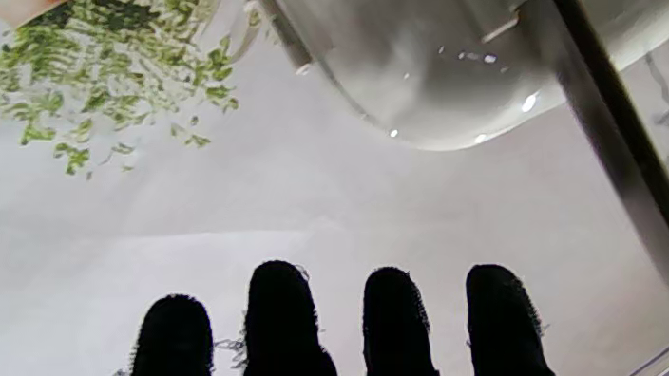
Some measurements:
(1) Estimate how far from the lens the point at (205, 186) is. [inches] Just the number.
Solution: 13.9
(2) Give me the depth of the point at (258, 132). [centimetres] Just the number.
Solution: 35.4
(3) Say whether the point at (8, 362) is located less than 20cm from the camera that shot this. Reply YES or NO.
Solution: NO
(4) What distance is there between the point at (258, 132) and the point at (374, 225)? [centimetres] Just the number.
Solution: 10.2
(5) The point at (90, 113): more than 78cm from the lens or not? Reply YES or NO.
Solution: NO
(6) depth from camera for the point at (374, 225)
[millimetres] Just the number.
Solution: 362
